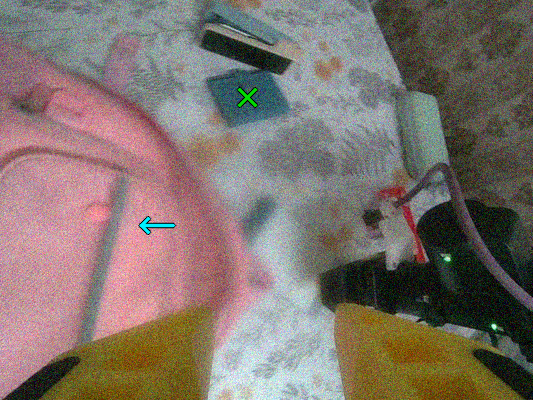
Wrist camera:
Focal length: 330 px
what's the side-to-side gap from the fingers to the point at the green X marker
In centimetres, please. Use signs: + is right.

-3

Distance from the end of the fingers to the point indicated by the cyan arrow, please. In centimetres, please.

24

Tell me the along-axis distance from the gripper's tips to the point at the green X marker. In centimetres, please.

40

